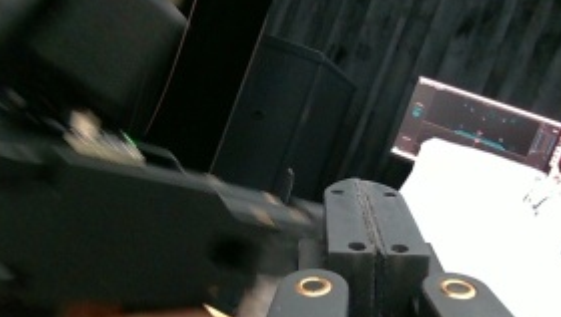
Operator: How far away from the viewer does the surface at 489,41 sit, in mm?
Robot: Approximately 1934 mm.
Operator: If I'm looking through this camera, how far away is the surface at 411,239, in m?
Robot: Estimated at 0.102 m.
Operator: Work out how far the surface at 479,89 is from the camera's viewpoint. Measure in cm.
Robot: That's 193.3 cm.
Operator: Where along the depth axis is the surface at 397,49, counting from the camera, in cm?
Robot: Somewhere near 211.2 cm.
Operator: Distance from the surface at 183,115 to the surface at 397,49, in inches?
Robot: About 44.8 in, straight-line.
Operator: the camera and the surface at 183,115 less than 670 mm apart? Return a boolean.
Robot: false
